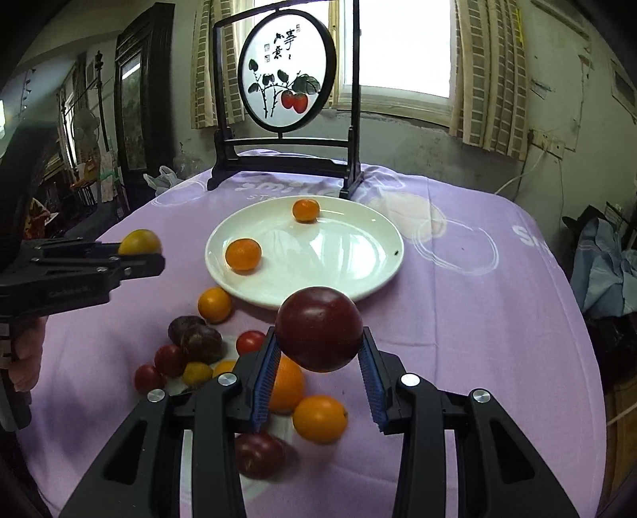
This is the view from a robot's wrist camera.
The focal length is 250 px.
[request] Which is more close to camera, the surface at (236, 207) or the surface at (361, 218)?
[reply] the surface at (361, 218)
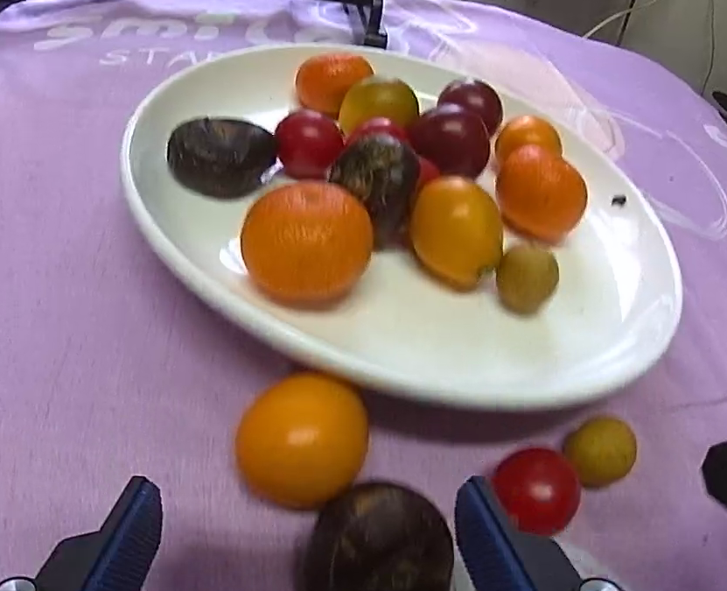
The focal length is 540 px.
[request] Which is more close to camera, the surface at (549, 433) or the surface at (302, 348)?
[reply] the surface at (302, 348)
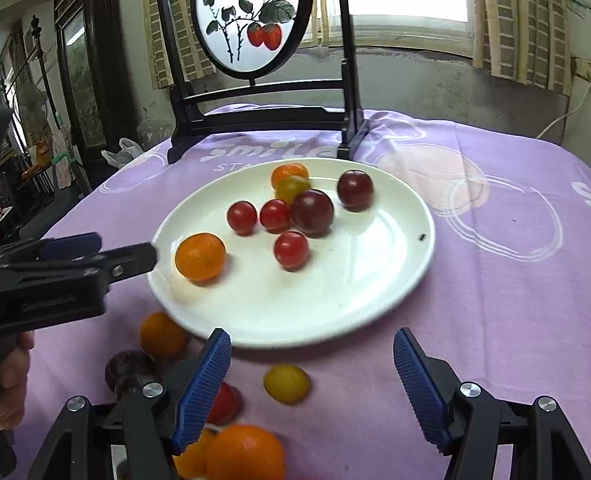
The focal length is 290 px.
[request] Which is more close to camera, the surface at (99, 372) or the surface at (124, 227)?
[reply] the surface at (99, 372)
